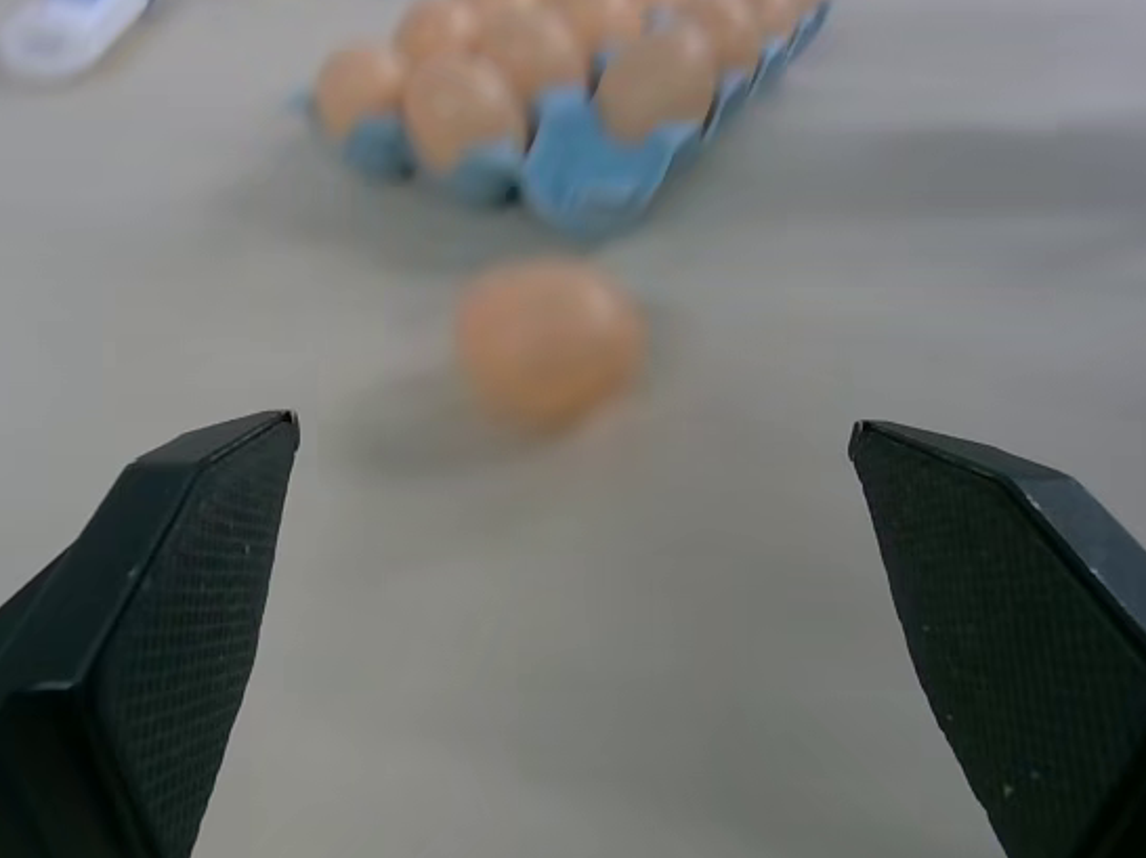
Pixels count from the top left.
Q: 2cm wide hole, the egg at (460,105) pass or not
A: no
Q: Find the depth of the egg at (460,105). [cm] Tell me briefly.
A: The depth of the egg at (460,105) is 26.9cm.
